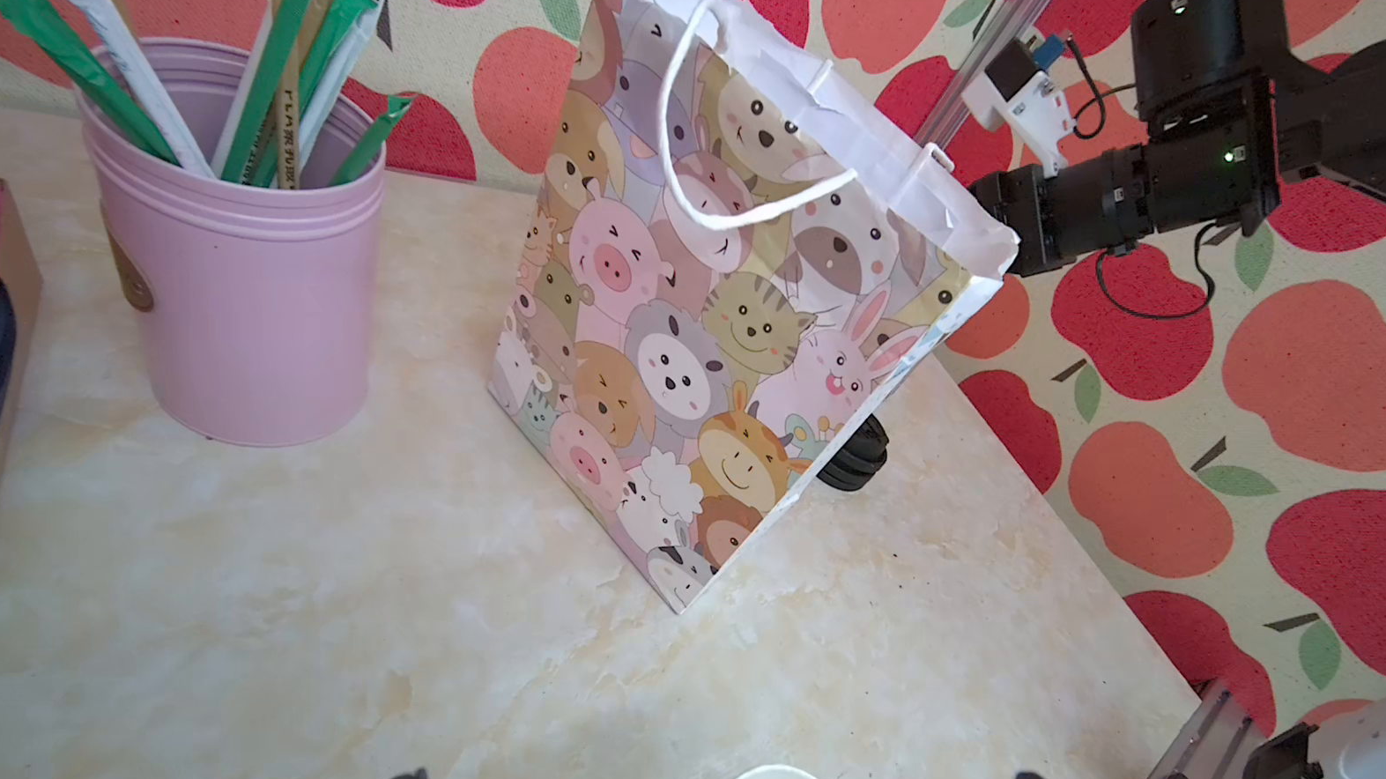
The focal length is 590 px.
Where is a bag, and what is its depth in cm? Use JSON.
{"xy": [760, 251], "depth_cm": 27.1}
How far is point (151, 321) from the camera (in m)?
0.280
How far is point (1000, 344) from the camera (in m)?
0.835
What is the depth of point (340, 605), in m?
0.310
